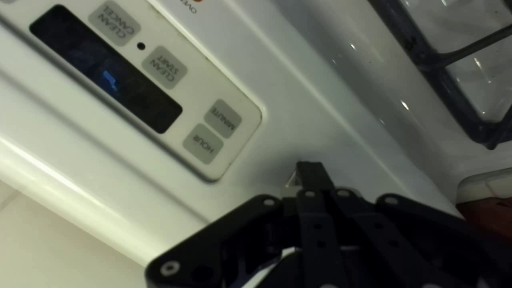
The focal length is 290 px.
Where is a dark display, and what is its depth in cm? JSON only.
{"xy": [59, 29], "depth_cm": 13.0}
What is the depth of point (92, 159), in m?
0.13
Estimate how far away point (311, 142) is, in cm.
18.6
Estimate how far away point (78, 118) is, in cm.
13.0
